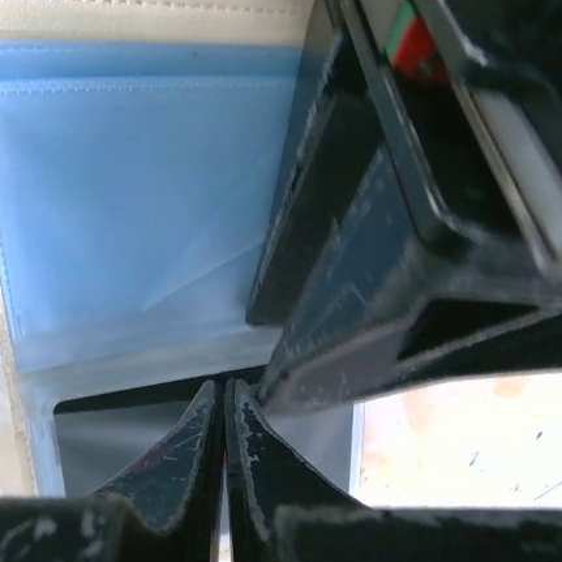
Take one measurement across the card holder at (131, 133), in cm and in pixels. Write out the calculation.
True size ≈ 7.4 cm
Opposite edges: (131, 43), (131, 355)
Size in pixels = 355 - 43 = 312 px
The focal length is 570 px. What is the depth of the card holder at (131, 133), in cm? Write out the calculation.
Depth = focal length · true size / size in pixels = 570 · 7.4 / 312 = 13.5 cm
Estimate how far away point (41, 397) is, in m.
0.14
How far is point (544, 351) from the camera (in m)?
0.10
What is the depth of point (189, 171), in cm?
13.6
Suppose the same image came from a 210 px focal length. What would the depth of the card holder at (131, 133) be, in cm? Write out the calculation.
Depth = focal length · true size / size in pixels = 210 · 7.4 / 312 = 5.0 cm
